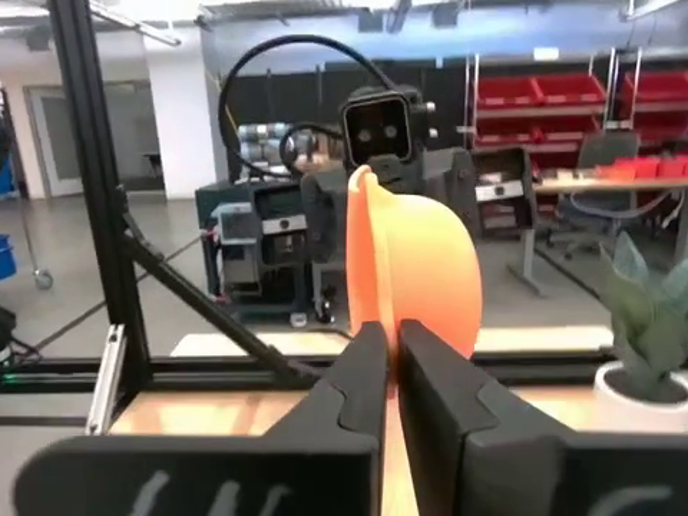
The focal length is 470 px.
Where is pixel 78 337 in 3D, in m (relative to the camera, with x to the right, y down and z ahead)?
(-1.609, 0.481, 2.763)

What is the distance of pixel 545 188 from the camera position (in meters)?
2.97

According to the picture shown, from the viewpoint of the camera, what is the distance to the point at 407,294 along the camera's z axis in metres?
0.12

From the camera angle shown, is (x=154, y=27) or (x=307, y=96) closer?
(x=307, y=96)

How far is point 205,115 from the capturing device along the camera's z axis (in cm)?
498.6

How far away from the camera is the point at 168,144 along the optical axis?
16.483 ft

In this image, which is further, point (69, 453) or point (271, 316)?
point (271, 316)

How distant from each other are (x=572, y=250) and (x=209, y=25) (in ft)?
13.83

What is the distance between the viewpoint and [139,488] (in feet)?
0.12

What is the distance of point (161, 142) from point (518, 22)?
3.85 metres

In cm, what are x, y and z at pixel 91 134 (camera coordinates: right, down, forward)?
(-30.1, -14.8, 54.4)

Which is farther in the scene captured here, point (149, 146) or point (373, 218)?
point (149, 146)

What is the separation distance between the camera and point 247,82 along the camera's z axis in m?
4.06

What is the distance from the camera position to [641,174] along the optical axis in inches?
115.61

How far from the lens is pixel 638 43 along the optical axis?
14.243ft

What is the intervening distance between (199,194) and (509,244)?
113.55 inches

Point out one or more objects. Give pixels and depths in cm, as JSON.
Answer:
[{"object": "orange cup", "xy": [420, 270], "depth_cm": 12.2}]

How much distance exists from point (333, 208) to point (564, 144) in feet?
14.02
